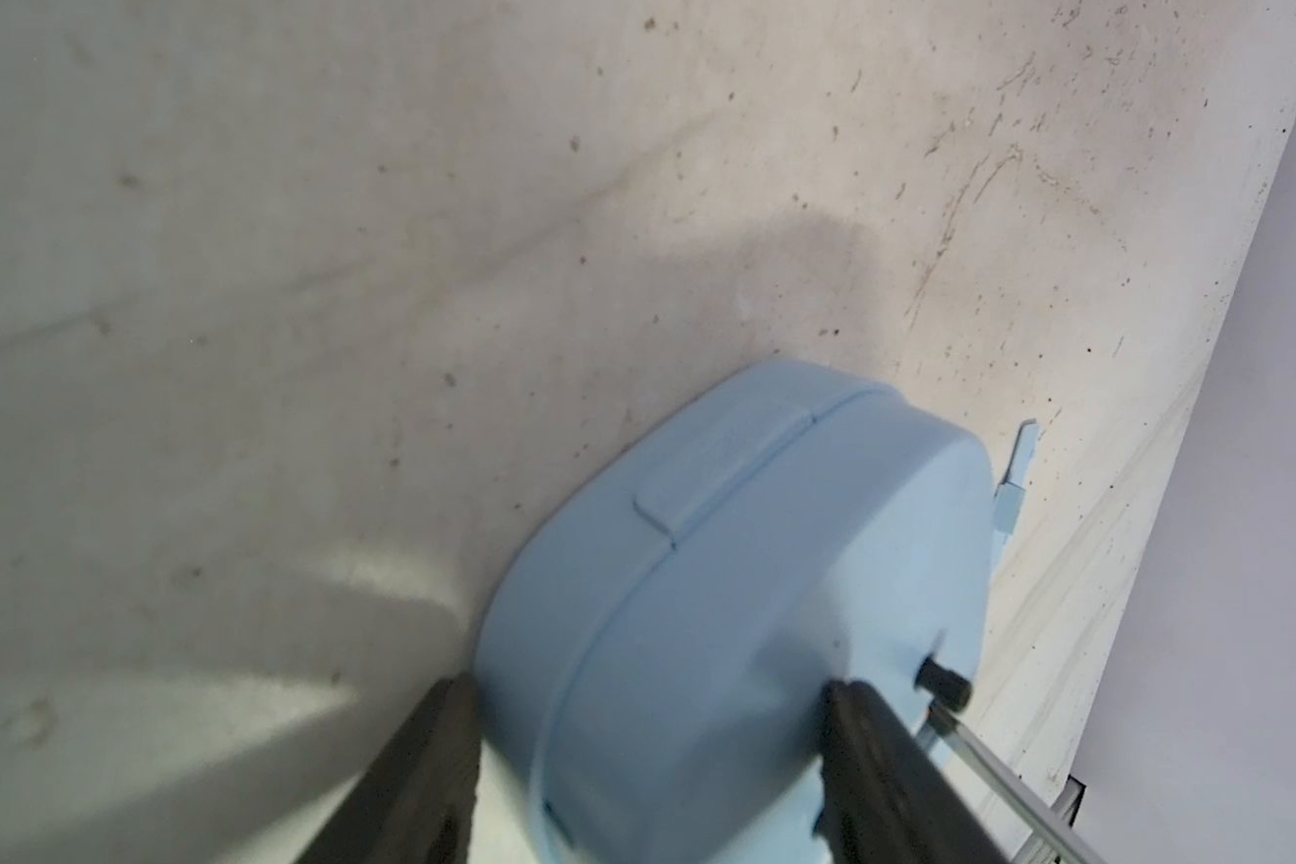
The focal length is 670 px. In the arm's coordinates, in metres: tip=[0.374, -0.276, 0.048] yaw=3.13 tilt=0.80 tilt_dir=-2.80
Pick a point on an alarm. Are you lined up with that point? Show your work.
Alarm: at (753, 599)
Going straight down, the gripper lands at: (660, 719)
Gap right in the picture ~ 0.002 m
Gap up in the picture ~ 0.023 m
Picture right, in the arm's axes = (cos(yaw), sin(yaw)) = (cos(3.13), sin(3.13)) = (-1.000, 0.012)
Picture up, in the arm's axes = (-sin(yaw), cos(yaw)) = (-0.012, -1.000)
Move = gap right * picture right + gap up * picture up = 0.002 * (-1.000, 0.012) + 0.023 * (-0.012, -1.000) = (-0.002, -0.023) m
Goal = tip + move = (0.374, -0.276) + (-0.002, -0.023) = (0.372, -0.299) m
Length of the move = sqrt((-0.002)**2 + (-0.023)**2) = 0.023 m
Lined up (within 0.02 m)? 0.023 >= 0.02, so no
